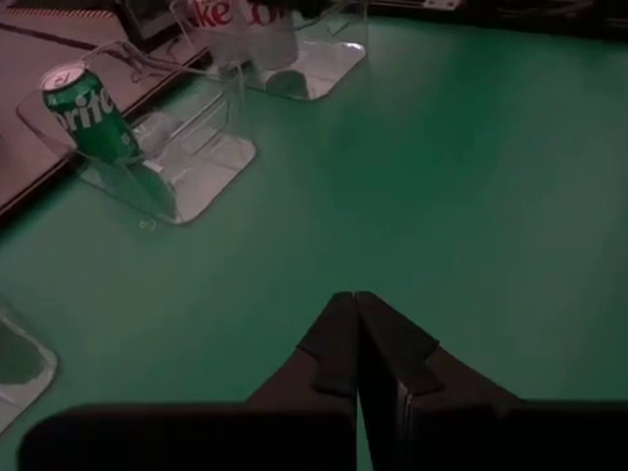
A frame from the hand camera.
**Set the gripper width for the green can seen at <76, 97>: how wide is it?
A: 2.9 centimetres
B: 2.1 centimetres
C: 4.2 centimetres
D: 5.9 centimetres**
D: 5.9 centimetres

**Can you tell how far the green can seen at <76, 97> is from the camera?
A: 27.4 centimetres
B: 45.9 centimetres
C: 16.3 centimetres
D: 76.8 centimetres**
B: 45.9 centimetres

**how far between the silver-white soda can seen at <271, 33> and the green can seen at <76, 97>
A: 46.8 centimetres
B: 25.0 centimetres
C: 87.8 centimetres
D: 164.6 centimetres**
B: 25.0 centimetres

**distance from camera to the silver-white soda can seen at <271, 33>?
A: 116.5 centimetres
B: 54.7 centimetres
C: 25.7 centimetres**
B: 54.7 centimetres

